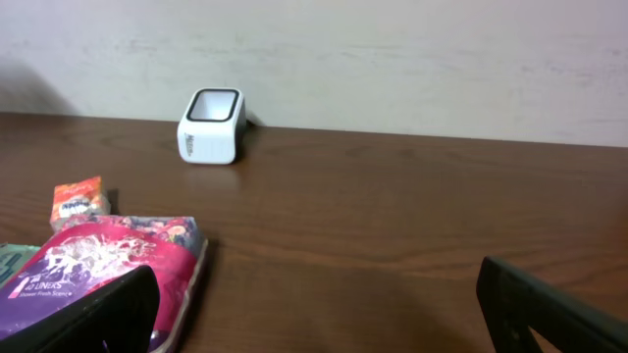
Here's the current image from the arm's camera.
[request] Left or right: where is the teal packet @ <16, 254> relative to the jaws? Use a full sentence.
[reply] Relative to the end effector, the teal packet @ <16, 254> falls on the left.
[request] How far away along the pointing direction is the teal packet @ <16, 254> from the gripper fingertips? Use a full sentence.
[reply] Along where the gripper points, the separation between its tips and the teal packet @ <16, 254> is 15.2 cm.
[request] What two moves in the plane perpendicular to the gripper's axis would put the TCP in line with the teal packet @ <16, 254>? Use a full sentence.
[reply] To line the gripper up with the teal packet @ <16, 254> in its own frame, it should move 26.3 cm to the left and 10.9 cm down.
